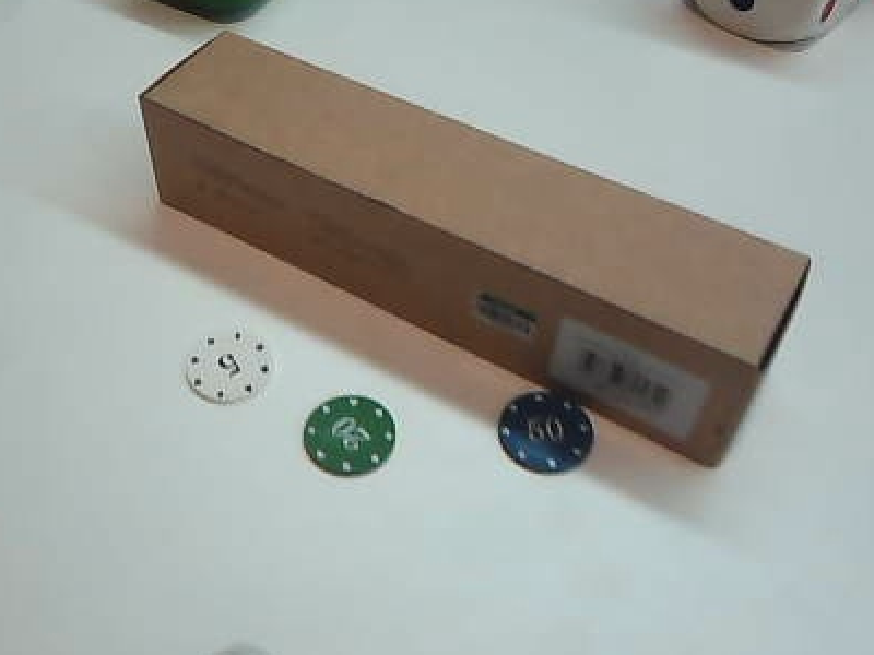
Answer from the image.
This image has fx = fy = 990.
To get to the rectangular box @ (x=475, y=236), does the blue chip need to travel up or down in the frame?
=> up
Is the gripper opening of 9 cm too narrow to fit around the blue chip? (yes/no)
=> no
